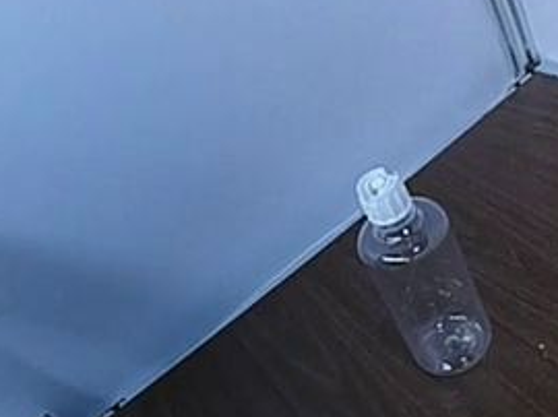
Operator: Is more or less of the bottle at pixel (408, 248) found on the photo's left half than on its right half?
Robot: less
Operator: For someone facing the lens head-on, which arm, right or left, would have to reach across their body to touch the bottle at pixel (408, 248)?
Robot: right
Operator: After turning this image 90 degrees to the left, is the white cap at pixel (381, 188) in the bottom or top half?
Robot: top
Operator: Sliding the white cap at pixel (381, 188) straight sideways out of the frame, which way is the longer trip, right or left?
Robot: left
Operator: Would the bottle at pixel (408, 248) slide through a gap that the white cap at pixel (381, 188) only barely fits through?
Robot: no
